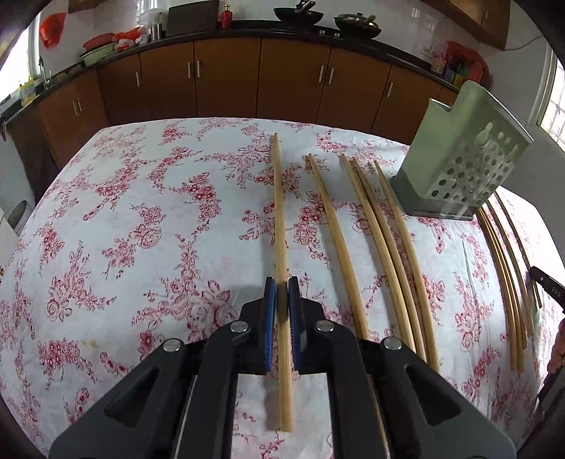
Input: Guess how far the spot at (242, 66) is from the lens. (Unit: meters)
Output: Roughly 0.937m.
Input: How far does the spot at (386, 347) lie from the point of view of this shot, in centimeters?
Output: Roughly 6.4cm.
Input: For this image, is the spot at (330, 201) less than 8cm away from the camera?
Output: No.
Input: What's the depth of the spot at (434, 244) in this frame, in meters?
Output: Roughly 0.166m.
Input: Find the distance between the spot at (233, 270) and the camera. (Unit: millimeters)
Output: Roughly 134mm.
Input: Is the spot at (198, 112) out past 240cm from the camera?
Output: No.
